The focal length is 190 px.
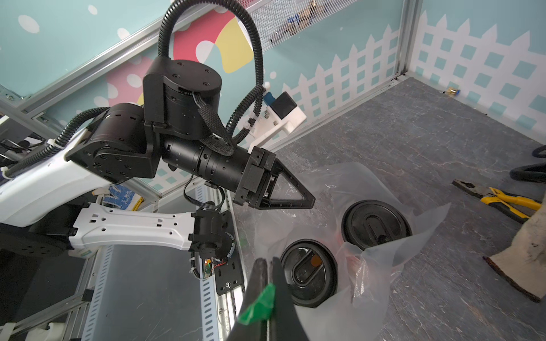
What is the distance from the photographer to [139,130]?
0.729ft

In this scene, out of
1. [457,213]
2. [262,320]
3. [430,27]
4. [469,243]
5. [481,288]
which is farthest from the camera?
[430,27]

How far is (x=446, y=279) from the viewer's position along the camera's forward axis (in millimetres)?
347

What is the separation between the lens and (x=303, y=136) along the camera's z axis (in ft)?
2.185

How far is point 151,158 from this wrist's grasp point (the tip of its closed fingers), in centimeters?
18.4

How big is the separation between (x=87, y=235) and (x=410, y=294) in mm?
576

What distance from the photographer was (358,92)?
0.728 meters

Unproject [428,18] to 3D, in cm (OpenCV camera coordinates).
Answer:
(46.8, -40.0, 55.6)

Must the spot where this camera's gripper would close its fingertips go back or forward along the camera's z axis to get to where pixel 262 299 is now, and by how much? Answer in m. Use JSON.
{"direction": "back", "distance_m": 0.027}

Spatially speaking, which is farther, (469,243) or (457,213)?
(457,213)

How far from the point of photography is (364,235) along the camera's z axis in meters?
0.264

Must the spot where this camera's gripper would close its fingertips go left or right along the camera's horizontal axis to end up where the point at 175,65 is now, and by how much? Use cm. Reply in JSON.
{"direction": "left", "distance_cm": 9.4}

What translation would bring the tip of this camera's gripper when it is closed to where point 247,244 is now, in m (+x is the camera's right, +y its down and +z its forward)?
(-0.057, 0.148, 0.417)

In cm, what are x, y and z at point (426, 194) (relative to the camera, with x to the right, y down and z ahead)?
(36.0, 6.2, 43.4)

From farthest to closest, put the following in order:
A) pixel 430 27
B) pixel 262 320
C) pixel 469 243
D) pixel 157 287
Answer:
pixel 430 27, pixel 157 287, pixel 469 243, pixel 262 320

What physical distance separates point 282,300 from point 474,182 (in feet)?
1.844

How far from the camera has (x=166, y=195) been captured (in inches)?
28.86

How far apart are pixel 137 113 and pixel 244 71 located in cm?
37.6

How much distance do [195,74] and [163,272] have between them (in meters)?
0.560

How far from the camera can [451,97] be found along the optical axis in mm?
548

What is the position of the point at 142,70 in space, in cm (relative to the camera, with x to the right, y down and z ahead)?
(-31.4, -21.9, 47.4)

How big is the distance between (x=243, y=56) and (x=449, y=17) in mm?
559

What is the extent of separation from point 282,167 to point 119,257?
708 mm

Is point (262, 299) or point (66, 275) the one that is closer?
point (262, 299)

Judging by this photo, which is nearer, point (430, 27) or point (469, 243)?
point (469, 243)

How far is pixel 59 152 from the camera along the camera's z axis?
22.0cm

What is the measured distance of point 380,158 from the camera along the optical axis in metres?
0.520
